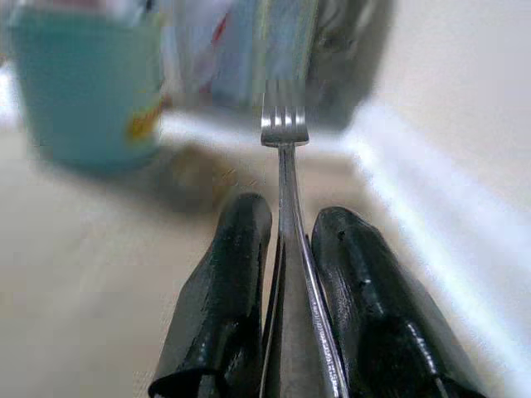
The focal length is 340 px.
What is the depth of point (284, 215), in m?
0.115
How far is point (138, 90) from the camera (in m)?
0.179
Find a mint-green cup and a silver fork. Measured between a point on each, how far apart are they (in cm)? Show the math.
Mint-green cup: pixel (89, 68), depth ≈ 15.1 cm
Silver fork: pixel (284, 130), depth ≈ 17.2 cm
Difference in the image plane ≈ 9.3 cm
Depth difference = 17.2 - 15.1 = 2.1 cm
Straight-line distance = √(difference in the image plane² + depth difference²) = √(9.3² + 2.1²) = 9.5 cm
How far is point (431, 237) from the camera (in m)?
0.143
